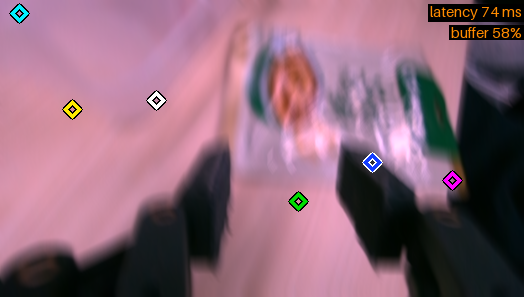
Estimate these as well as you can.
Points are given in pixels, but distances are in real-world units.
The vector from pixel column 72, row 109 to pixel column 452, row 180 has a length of twenty-seven centimetres.
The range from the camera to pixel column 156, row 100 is seventeen centimetres.
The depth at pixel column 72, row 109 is seventeen centimetres.
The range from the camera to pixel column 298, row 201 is seventeen centimetres.
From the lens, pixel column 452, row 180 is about nineteen centimetres away.
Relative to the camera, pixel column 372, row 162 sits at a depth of nine centimetres.
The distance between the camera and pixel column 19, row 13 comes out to nineteen centimetres.
